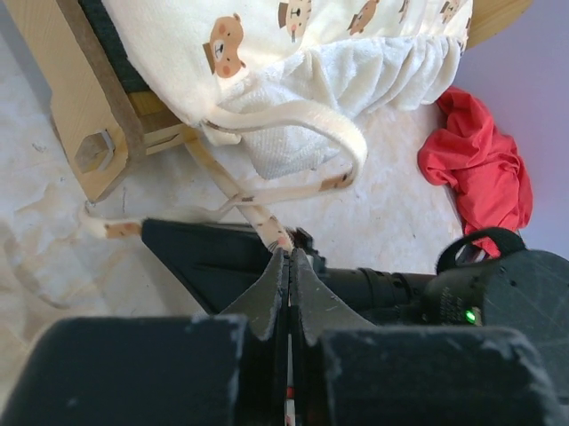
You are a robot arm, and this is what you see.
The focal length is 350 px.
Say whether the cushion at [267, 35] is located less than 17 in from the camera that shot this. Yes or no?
Yes
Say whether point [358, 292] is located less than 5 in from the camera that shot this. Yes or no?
No
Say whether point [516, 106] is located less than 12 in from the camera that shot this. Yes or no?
No
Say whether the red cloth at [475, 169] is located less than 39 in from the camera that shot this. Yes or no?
Yes
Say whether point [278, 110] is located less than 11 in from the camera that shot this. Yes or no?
Yes
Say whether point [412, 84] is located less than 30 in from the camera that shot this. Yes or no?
Yes
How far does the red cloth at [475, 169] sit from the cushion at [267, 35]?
18.5 in
